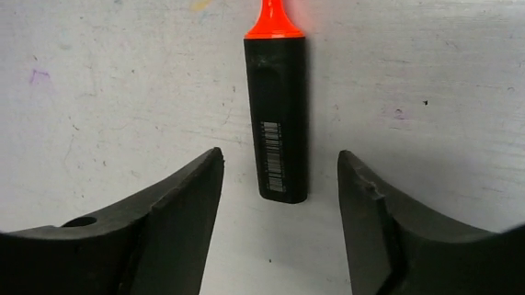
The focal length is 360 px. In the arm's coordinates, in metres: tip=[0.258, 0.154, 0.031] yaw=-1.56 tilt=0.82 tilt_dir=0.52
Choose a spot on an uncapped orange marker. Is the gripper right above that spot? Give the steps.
Uncapped orange marker: at (278, 124)
Going straight down, the gripper lands at: (286, 155)
Offset right in the image ≈ -0.003 m
Offset up in the image ≈ 0.014 m
Image right, in the arm's axes = (cos(yaw), sin(yaw)) = (cos(-1.56), sin(-1.56)) = (0.011, -1.000)
Image up, in the arm's axes = (-sin(yaw), cos(yaw)) = (1.000, 0.011)
Move = offset right · image right + offset up · image up = -0.003 · (0.011, -1.000) + 0.014 · (1.000, 0.011) = (0.014, 0.003) m
New position = tip + move = (0.258, 0.154) + (0.014, 0.003) = (0.272, 0.157) m
Distance to move = √(0.014² + 0.003²) = 0.014 m
Lined up (within 0.02 m)? 0.014 < 0.02, so yes
